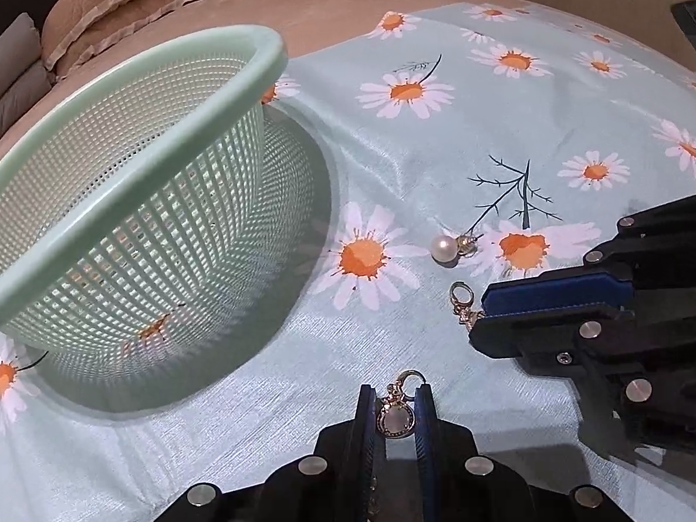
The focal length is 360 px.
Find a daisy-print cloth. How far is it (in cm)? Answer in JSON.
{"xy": [526, 125], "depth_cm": 19.4}
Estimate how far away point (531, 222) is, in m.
0.16
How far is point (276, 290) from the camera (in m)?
0.14
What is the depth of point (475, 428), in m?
0.11
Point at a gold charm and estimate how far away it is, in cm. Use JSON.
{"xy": [395, 417], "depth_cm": 11.6}
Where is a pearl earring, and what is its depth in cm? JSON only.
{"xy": [447, 249], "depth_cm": 15.0}
